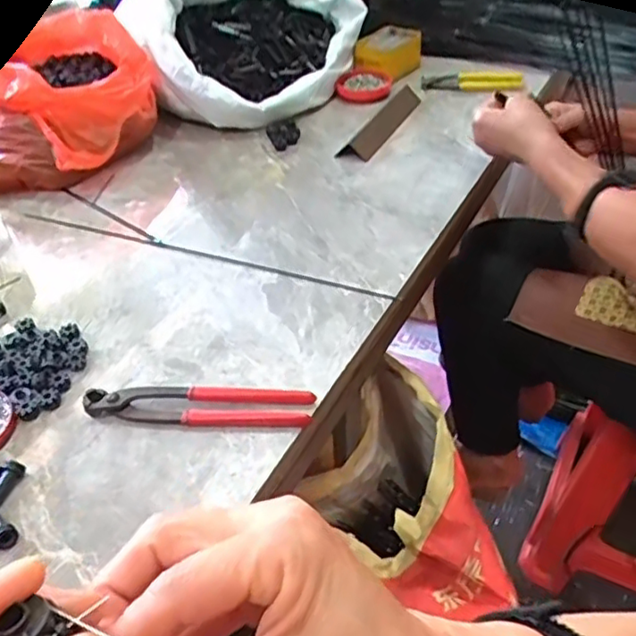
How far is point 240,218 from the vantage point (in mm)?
791

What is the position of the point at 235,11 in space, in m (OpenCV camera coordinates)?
(-0.135, -0.503, 1.034)

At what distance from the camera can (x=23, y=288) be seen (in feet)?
2.313

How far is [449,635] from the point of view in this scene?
0.762ft

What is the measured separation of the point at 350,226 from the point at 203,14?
523 millimetres

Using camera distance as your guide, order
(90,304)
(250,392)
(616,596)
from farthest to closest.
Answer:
1. (616,596)
2. (90,304)
3. (250,392)

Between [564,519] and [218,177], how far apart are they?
830 millimetres

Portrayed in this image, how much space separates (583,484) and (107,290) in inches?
33.31

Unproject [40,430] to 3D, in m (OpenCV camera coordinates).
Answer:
(-0.243, 0.098, 0.553)

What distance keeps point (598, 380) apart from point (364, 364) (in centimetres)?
39.2

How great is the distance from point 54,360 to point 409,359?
1139 millimetres

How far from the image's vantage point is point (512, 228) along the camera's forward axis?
96.5 cm

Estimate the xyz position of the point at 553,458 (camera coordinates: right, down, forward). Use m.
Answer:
(0.516, 0.309, 1.385)

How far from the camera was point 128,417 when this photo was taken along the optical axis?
0.556 m

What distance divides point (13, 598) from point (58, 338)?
47.8cm

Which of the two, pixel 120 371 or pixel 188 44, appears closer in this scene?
pixel 120 371

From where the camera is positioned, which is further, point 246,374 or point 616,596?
point 616,596

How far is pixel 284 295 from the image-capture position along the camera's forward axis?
671 millimetres

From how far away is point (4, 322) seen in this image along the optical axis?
2.166 feet

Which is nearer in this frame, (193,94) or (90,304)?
(90,304)

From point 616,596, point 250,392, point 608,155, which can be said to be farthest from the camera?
point 616,596

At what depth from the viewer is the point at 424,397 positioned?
2.425ft

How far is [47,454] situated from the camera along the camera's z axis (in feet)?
1.749
